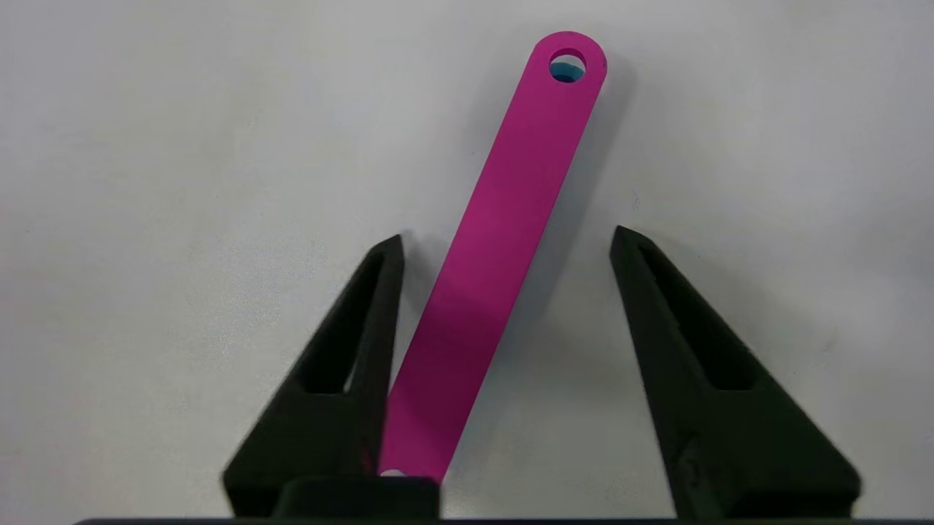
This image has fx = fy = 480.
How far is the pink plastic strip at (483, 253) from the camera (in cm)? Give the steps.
Actual size ≈ 2.0 cm
Edge pixels: (453, 241), (526, 271)
Apparent size = sqrt((526 - 453)^2 + (271 - 241)^2) = 79 px
Depth = focal length * actual size / apparent size = 480 * 2.0 / 79 = 12.2 cm
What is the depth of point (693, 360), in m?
0.09
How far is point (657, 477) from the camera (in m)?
0.12
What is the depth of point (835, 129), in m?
0.13
